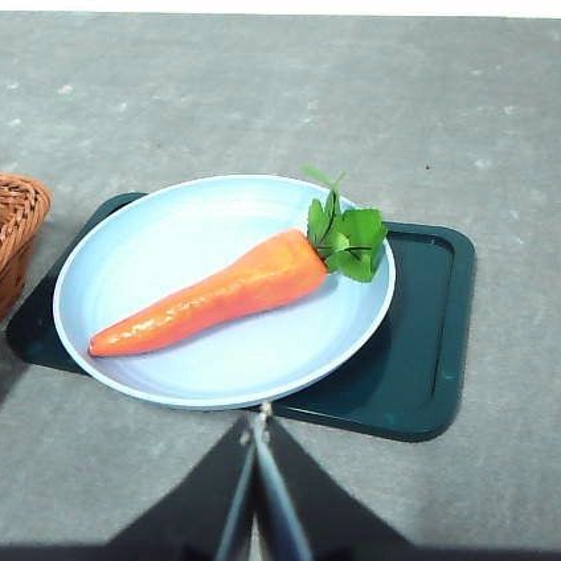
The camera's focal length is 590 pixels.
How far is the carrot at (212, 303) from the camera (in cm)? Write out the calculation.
Actual span ≈ 12.9 cm
Edges: (109, 355), (315, 252)
Span in the image = sqrt((315 - 109)^2 + (355 - 252)^2) = 230 px
Distance = focal length * actual span / span in the image = 590 * 12.9 / 230 = 33.1 cm
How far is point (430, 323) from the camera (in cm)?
34.5
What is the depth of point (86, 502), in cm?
29.3
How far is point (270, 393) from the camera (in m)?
0.295
